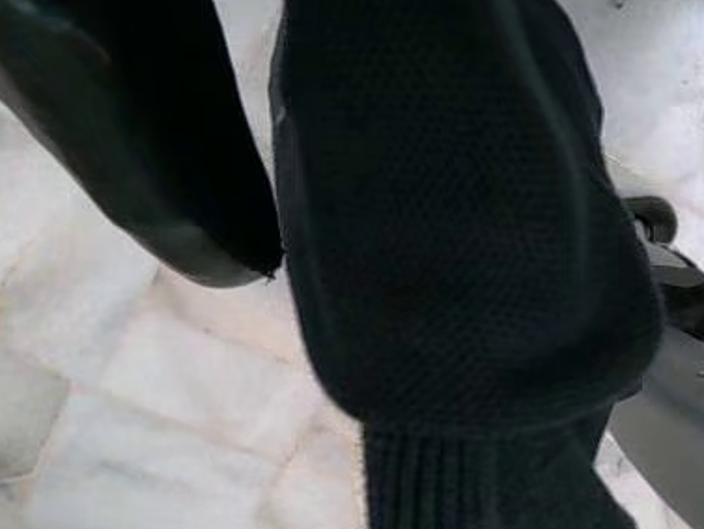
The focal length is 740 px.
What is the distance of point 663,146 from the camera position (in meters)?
0.730

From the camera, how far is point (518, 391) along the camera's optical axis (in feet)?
0.215

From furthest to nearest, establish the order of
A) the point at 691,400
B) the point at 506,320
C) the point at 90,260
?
the point at 90,260 → the point at 691,400 → the point at 506,320

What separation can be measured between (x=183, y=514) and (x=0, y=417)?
249mm

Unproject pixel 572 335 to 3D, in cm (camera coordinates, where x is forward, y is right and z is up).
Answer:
(6.8, 2.0, -0.7)

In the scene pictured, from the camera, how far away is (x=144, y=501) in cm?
97.3

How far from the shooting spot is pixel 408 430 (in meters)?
0.067

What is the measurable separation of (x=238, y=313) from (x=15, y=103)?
31.52 inches

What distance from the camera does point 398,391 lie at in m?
0.066

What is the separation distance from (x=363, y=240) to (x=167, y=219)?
0.069 ft

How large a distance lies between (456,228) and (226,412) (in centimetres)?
87.9

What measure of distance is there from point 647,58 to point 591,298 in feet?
2.355

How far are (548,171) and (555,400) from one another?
21 mm

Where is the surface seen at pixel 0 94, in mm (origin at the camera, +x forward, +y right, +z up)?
(69, -29, 14)

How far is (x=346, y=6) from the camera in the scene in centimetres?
6.7

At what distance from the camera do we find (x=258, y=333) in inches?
34.17

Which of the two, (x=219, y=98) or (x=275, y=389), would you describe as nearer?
(x=219, y=98)

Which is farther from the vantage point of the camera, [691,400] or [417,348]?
[691,400]

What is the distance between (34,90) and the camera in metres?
0.066

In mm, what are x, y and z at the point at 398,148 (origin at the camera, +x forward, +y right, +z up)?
(66, 4, 10)

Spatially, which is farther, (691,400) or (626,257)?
(691,400)

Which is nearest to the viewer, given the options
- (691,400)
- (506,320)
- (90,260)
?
(506,320)

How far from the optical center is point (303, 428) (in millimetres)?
911
